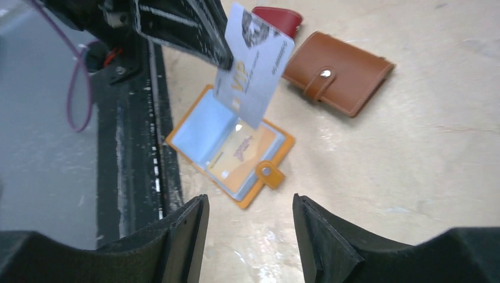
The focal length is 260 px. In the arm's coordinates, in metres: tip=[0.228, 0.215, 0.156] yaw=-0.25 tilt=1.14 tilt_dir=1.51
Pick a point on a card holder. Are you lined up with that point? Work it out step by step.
Card holder: at (236, 153)
Spot straight below the gripper: (300, 223)
Error right in the picture ≈ -0.070 m
Error up in the picture ≈ 0.084 m
Picture right, in the arm's axes = (cos(yaw), sin(yaw)) = (cos(-0.25), sin(-0.25)) = (0.969, -0.247)
Picture up, in the arm's axes = (-sin(yaw), cos(yaw)) = (0.247, 0.969)
Move = error right * picture right + error up * picture up = -0.070 * (0.969, -0.247) + 0.084 * (0.247, 0.969) = (-0.047, 0.099) m
Target = tip + move = (0.228, 0.215) + (-0.047, 0.099) = (0.181, 0.314) m
Distance to move = sqrt((-0.047)^2 + 0.099^2) = 0.110 m
Lined up (within 0.02 m)? 0.110 >= 0.02, so no
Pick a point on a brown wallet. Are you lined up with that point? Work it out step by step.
Brown wallet: at (339, 73)
Spot straight below the gripper: (300, 223)
Error right in the picture ≈ 0.061 m
Error up in the picture ≈ 0.158 m
Picture right, in the arm's axes = (cos(yaw), sin(yaw)) = (cos(-0.25), sin(-0.25)) = (0.969, -0.247)
Picture up, in the arm's axes = (-sin(yaw), cos(yaw)) = (0.247, 0.969)
Move = error right * picture right + error up * picture up = 0.061 * (0.969, -0.247) + 0.158 * (0.247, 0.969) = (0.098, 0.138) m
Target = tip + move = (0.228, 0.215) + (0.098, 0.138) = (0.326, 0.353) m
Distance to move = sqrt(0.098^2 + 0.138^2) = 0.169 m
Lined up (within 0.02 m)? 0.169 >= 0.02, so no
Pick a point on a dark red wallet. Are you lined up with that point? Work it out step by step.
Dark red wallet: at (282, 17)
Spot straight below the gripper: (300, 223)
Error right in the picture ≈ 0.001 m
Error up in the picture ≈ 0.259 m
Picture right, in the arm's axes = (cos(yaw), sin(yaw)) = (cos(-0.25), sin(-0.25)) = (0.969, -0.247)
Picture up, in the arm's axes = (-sin(yaw), cos(yaw)) = (0.247, 0.969)
Move = error right * picture right + error up * picture up = 0.001 * (0.969, -0.247) + 0.259 * (0.247, 0.969) = (0.065, 0.251) m
Target = tip + move = (0.228, 0.215) + (0.065, 0.251) = (0.293, 0.466) m
Distance to move = sqrt(0.065^2 + 0.251^2) = 0.259 m
Lined up (within 0.02 m)? 0.259 >= 0.02, so no
